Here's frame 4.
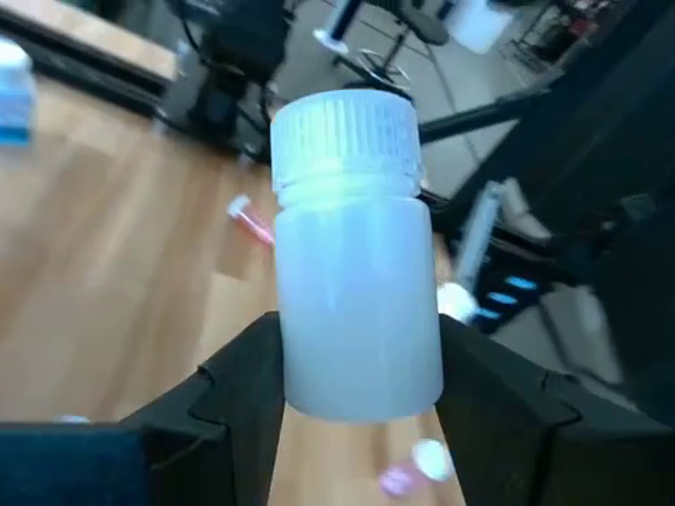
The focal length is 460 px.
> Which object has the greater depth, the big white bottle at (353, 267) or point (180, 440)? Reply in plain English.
the big white bottle at (353, 267)
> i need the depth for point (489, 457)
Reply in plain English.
77 mm, roughly.
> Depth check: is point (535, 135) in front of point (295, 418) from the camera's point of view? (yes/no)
no
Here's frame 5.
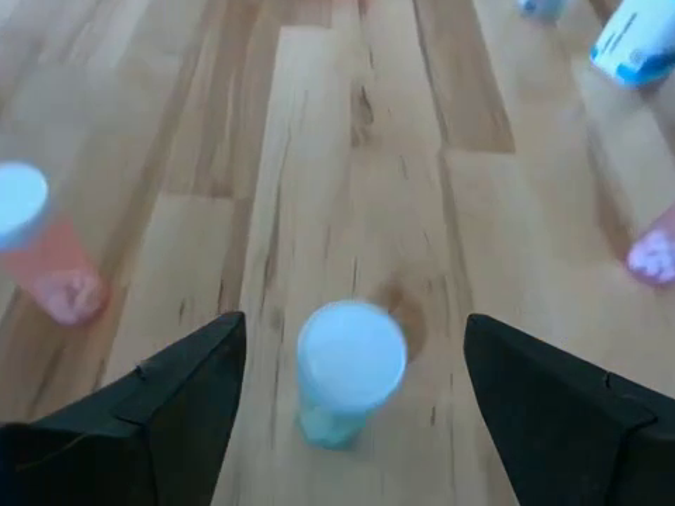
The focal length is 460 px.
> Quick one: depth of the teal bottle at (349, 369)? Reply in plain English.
Estimated at 105 mm.
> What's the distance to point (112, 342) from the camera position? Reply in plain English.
Maybe 163 mm.
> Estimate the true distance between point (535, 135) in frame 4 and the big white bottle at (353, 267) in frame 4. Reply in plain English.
approx 548 mm
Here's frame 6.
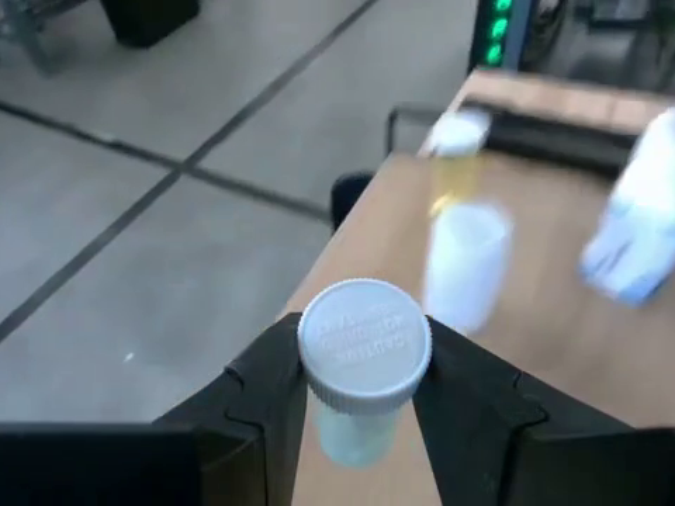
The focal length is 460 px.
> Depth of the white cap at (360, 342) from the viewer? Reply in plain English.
Around 85 mm.
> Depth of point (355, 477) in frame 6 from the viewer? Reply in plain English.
It's 185 mm away.
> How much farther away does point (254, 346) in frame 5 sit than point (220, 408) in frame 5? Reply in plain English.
Approximately 83 mm.
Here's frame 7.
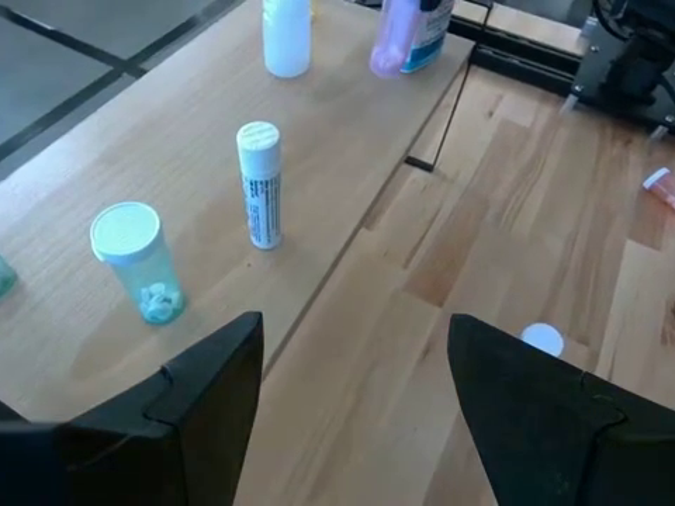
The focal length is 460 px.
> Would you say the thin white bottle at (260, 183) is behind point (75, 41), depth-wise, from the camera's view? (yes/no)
no
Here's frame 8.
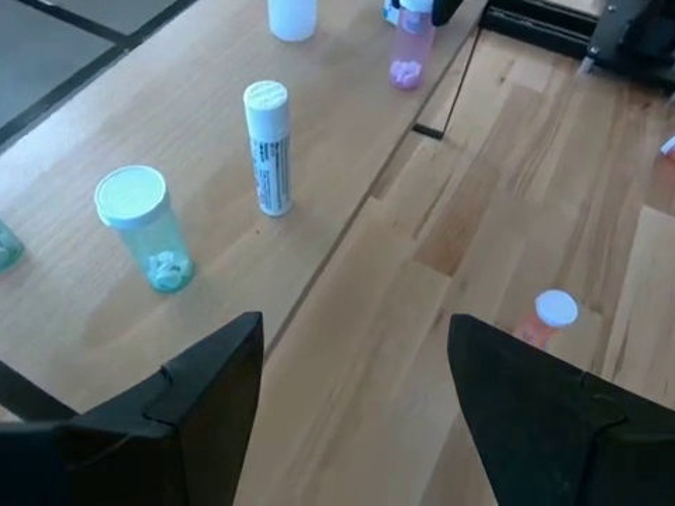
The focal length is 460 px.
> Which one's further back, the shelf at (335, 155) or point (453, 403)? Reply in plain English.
Point (453, 403) is deeper.
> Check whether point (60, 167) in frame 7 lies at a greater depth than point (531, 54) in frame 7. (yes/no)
no
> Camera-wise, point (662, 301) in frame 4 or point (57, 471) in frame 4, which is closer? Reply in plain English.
Pretty sure it's point (57, 471) in frame 4.
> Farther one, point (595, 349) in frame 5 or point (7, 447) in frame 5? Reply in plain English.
Point (595, 349) in frame 5 is more distant.
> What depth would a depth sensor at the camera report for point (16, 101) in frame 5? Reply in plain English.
Close to 228 mm.
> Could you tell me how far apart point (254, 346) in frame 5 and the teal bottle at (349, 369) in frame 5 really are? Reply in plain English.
Estimated: 72 mm.
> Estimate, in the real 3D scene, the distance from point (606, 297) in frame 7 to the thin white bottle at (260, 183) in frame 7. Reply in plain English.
About 360 mm, straight-line.
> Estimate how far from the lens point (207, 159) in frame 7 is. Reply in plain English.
Looks like 278 mm.
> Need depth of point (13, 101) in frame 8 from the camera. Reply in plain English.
Roughly 1657 mm.
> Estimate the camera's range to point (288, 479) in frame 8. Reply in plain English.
303 mm.
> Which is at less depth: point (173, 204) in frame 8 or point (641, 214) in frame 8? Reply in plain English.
Point (173, 204) in frame 8 is closer to the camera.
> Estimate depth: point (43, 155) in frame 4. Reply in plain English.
It's roughly 421 mm from the lens.
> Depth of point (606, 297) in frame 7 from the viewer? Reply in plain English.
Maybe 419 mm.
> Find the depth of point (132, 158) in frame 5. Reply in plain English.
About 213 mm.
